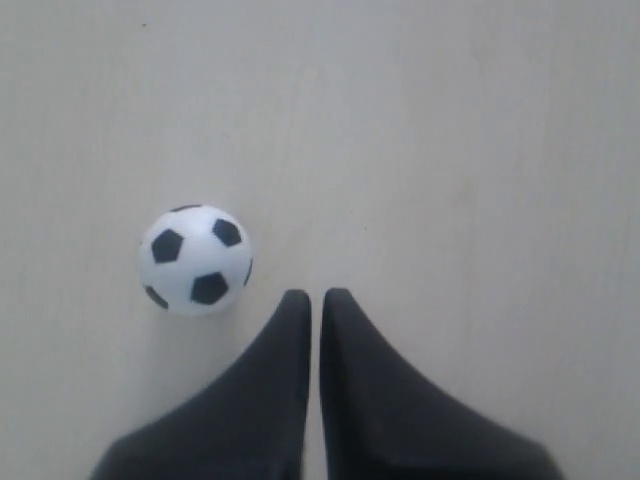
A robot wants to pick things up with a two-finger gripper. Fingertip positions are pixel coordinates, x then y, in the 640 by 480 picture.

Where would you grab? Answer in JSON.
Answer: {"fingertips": [[177, 176], [236, 333]]}

